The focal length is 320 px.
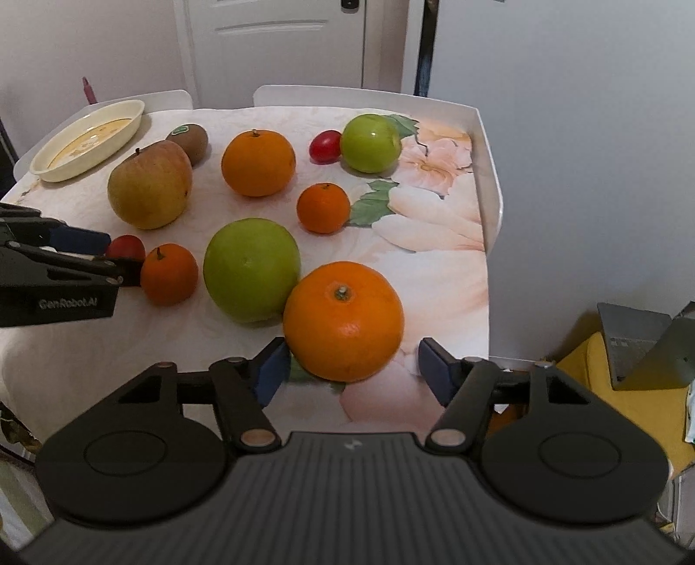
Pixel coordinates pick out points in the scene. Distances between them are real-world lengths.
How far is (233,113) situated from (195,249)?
0.809 ft

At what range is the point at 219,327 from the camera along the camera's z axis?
0.576ft

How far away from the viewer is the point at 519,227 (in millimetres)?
521

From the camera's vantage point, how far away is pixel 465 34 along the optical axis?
0.308 metres

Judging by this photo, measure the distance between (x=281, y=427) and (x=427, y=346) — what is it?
80 millimetres

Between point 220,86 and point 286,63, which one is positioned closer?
point 286,63

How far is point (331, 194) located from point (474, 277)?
0.353 ft

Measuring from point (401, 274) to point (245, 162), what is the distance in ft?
0.458

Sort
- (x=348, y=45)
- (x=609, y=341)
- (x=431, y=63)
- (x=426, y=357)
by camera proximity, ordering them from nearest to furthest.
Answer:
(x=426, y=357) → (x=431, y=63) → (x=609, y=341) → (x=348, y=45)

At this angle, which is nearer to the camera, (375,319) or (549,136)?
(375,319)

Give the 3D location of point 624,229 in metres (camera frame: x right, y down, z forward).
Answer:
(0.520, -0.072, 0.450)

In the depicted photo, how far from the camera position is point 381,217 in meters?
0.241

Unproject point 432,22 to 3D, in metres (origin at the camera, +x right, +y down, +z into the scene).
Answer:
(0.101, -0.306, 0.310)

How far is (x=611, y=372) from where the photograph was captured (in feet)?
1.525

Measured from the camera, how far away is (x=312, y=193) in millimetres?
213

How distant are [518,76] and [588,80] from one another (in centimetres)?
10.9

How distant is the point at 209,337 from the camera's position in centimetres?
17.1

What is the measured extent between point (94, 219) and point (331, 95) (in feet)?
0.961

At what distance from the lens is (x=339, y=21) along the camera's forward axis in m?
0.922

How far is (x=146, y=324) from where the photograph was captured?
173 millimetres

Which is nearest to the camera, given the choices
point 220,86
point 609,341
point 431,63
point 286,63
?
point 431,63

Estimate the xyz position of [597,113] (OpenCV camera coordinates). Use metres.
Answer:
(0.355, -0.222, 0.325)

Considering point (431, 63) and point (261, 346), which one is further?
point (431, 63)
